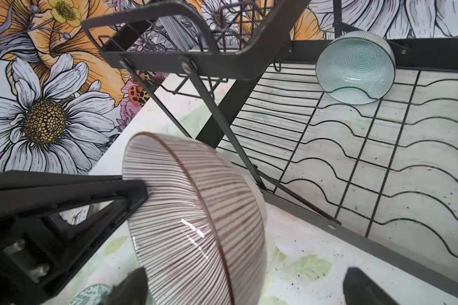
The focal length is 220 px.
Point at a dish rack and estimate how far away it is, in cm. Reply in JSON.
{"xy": [427, 162], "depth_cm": 26.3}
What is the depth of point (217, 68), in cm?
13.5
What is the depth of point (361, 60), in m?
0.331
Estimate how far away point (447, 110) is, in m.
0.285
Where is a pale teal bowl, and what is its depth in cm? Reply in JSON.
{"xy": [356, 64], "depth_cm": 34.2}
